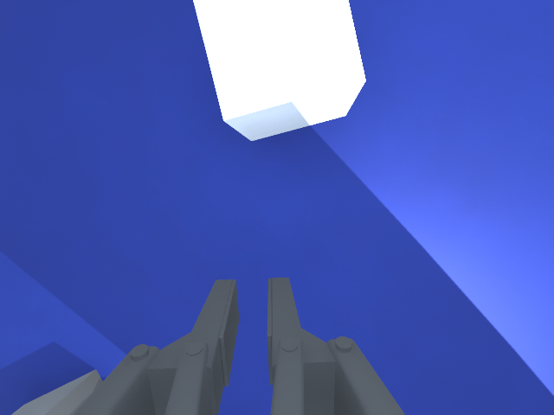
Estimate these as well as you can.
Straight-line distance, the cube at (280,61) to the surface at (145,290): 5.2 inches.
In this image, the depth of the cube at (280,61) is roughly 3.5 inches.
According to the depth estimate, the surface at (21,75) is 5.9 inches from the camera.
